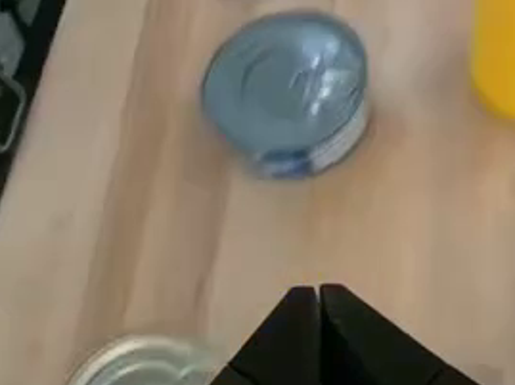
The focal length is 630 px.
The tuna can — how wide is it in reality? No need to be exact.
=> 0.08 meters.
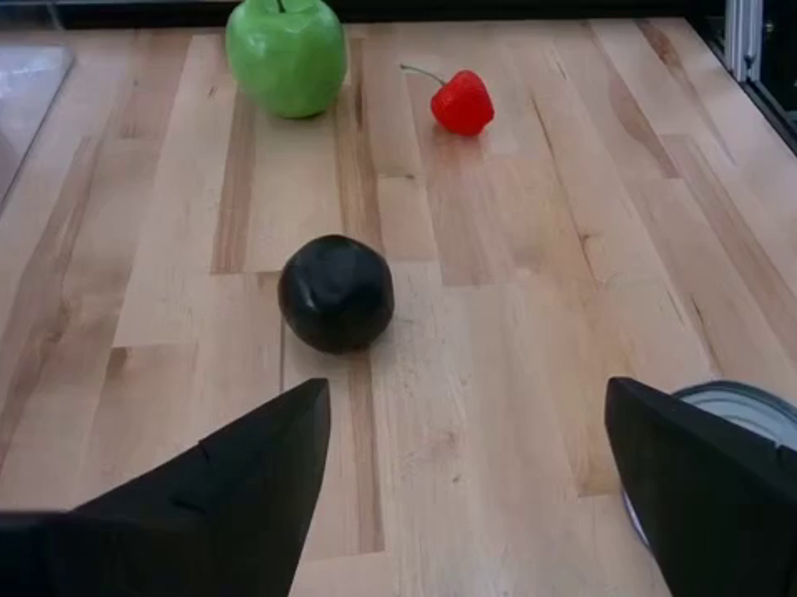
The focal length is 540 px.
The dark round fruit — how wide is it in reality? No need to be exact.
=> 0.06 meters.
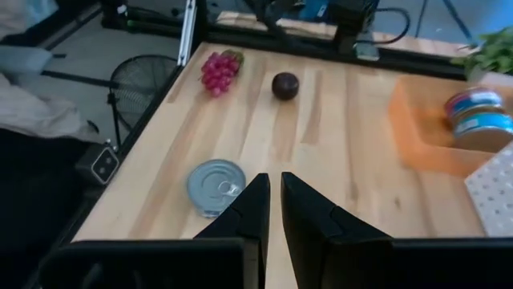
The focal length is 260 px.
The dark plum — how wide is it in reality? No need to be exact.
=> 0.05 meters.
